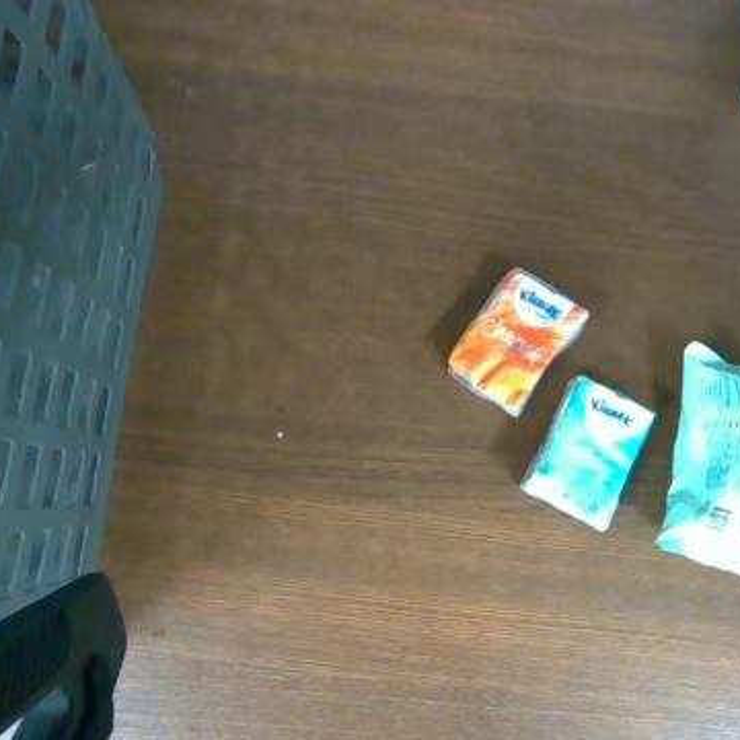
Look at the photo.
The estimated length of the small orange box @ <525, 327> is seventy-eight millimetres.
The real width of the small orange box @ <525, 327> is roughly fifty millimetres.
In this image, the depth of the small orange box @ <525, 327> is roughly three hundred ninety-six millimetres.
